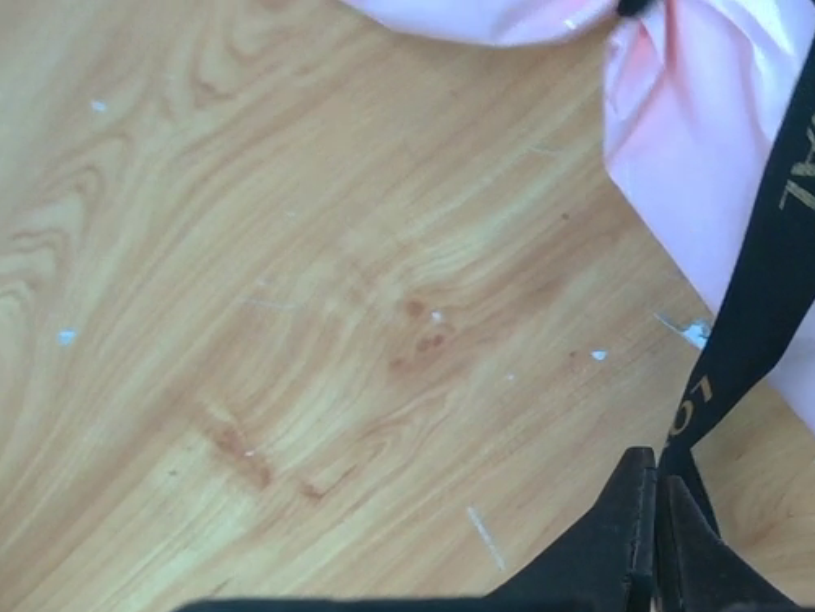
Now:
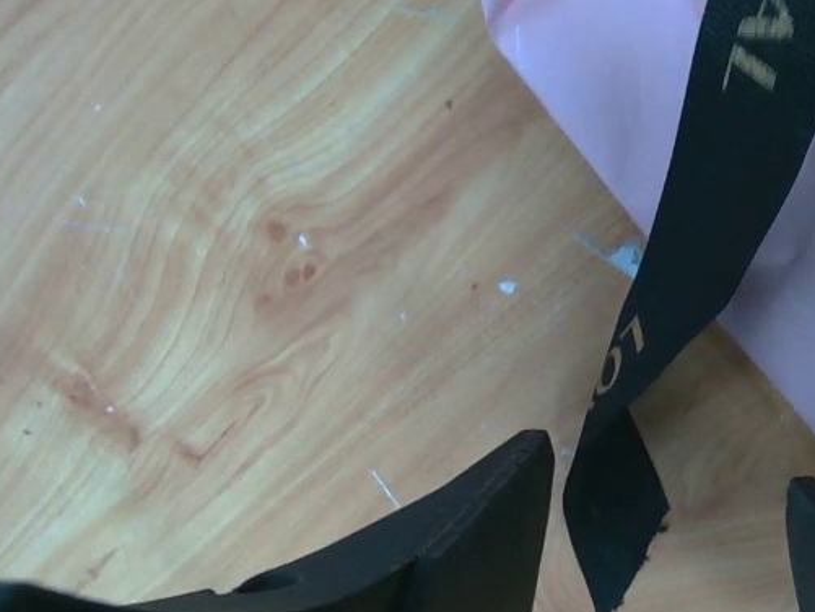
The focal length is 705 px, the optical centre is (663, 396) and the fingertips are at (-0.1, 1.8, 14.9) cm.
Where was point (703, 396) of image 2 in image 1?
[753, 444]
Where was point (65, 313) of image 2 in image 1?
[229, 372]
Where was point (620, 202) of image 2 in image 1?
[695, 290]
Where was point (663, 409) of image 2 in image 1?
[719, 455]
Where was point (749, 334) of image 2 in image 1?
[792, 391]
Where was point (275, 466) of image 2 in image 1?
[385, 503]
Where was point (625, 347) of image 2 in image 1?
[695, 399]
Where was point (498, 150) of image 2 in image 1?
[601, 250]
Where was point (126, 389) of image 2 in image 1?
[267, 437]
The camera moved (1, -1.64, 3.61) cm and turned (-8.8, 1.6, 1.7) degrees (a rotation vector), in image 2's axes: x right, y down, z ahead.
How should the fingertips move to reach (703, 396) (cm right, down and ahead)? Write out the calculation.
Same point in image 1: (753, 444)
Lens distortion: small
With the camera's turn undone = (753, 444) rotated by (8.8, -1.6, -1.7) degrees = (733, 333)
Disparity in y = 333 − 396 = -63 px
Pixels from centre = 333 − 396 = -63 px
Depth = (focal length × move down − pixels from centre × move ahead) ÷ disparity = (705 × (-1.64) − (-63) × 3.61) ÷ (-63) = (-1156.2 − (-227.43)) ÷ (-63) = -928.77 ÷ (-63) = 14.7 cm
Right of the camera = (x − centre x) × depth ÷ focal length = (703 − 663) × 14.7 ÷ 705 = 0.8 cm
Down from the camera = (y − centre y) × depth ÷ focal length = (396 − 396) × 14.7 ÷ 705 = 0.0 cm
Offset = (right, down, depth) − fingertips = (0.8, 0.0, 14.7) − (-0.1, 1.8, 14.9) = (0.9, -1.8, -0.2) cm
Between the fingers? maybe
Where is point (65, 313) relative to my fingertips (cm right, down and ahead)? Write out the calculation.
Same point in image 1: (229, 372)
Lens distortion: small
With the camera's turn undone = (229, 372) rotated by (8.8, -1.6, -1.7) degrees = (192, 274)
Disparity in x = 192 − 65 = 127 px
Pixels from centre = 192 − 663 = -471 px
Depth = (focal length × move right − pixels from centre × move ahead) ÷ disparity = (705 × 1 − (-471) × 3.61) ÷ 127 = (705 − (-1700.31)) ÷ 127 = 2405.31 ÷ 127 = 18.9 cm
Right of the camera ≈ -16.3 cm
Down from the camera ≈ -2.3 cm
Offset = (right, down, depth) − fingertips = (-16.3, -2.3, 18.9) − (-0.1, 1.8, 14.9) = (-16.2, -4.1, 4.0) cm
Between the fingers? no
